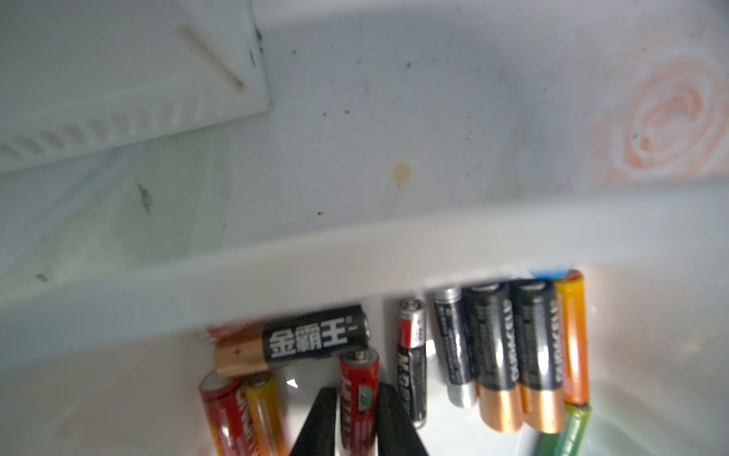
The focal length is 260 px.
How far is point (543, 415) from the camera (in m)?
0.082
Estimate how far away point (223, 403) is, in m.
0.082
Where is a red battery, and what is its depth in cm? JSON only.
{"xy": [358, 363], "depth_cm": 8.1}
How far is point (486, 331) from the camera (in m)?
0.078
